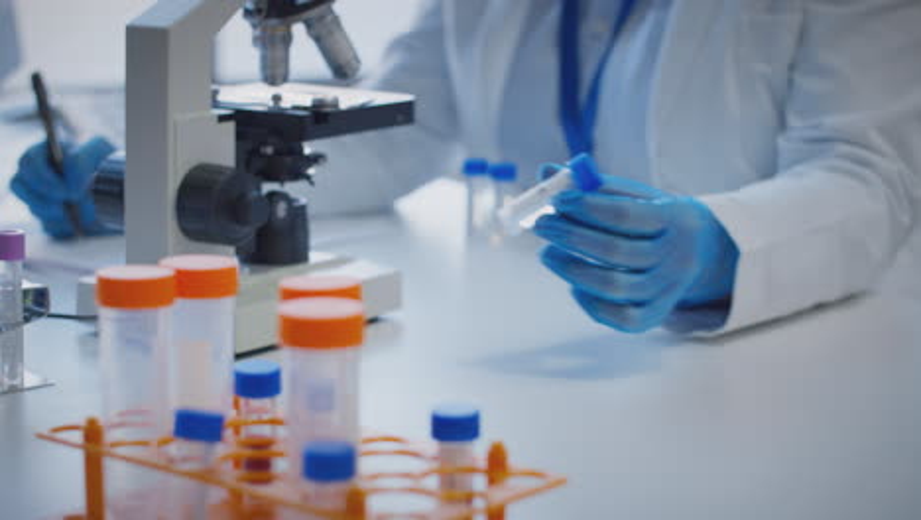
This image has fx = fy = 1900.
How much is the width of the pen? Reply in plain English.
To fit around the pen, the fingers should spread 0.3 inches.

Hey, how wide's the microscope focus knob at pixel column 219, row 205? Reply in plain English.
The physical width of the microscope focus knob at pixel column 219, row 205 comes out to 1.6 inches.

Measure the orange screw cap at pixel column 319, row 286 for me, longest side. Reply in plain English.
The real-world length of the orange screw cap at pixel column 319, row 286 comes to approximately 1.4 inches.

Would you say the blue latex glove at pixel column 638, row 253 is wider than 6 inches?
no

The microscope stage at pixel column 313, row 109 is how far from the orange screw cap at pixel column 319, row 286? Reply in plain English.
Taking depth into account, the orange screw cap at pixel column 319, row 286 and the microscope stage at pixel column 313, row 109 are 11.6 inches apart.

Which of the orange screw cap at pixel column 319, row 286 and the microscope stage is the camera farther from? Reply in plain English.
Of the two, the orange screw cap at pixel column 319, row 286 and the microscope stage, the farther is the microscope stage.

